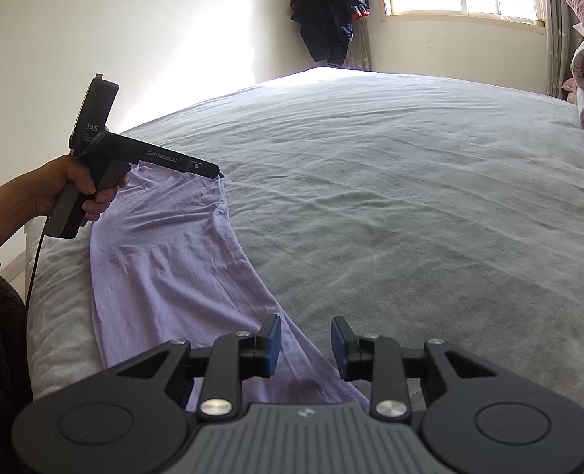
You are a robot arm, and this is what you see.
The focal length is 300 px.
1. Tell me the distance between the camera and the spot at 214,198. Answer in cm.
34.2 centimetres
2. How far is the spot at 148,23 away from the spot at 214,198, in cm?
185.5 centimetres
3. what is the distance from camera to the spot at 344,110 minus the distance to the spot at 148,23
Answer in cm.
-71.2 centimetres
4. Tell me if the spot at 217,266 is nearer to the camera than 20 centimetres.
no
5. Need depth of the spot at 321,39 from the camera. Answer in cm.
206.6 centimetres
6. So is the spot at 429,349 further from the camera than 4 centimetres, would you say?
yes
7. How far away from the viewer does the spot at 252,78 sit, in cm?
210.0 centimetres
